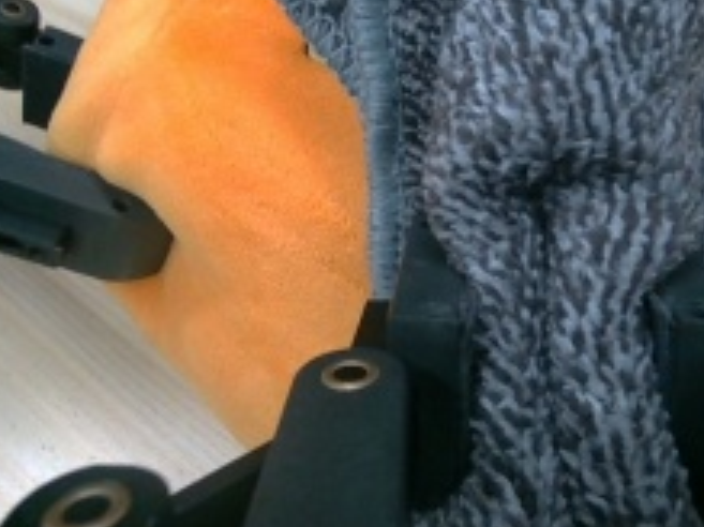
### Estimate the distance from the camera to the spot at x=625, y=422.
About 2.8 inches from the camera.

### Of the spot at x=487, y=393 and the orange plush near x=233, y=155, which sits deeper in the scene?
Looks like the orange plush near x=233, y=155.

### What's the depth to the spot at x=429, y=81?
Roughly 3.4 inches.

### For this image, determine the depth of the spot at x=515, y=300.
Maybe 3.1 inches.

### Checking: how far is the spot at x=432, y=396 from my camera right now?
Maybe 2.9 inches.

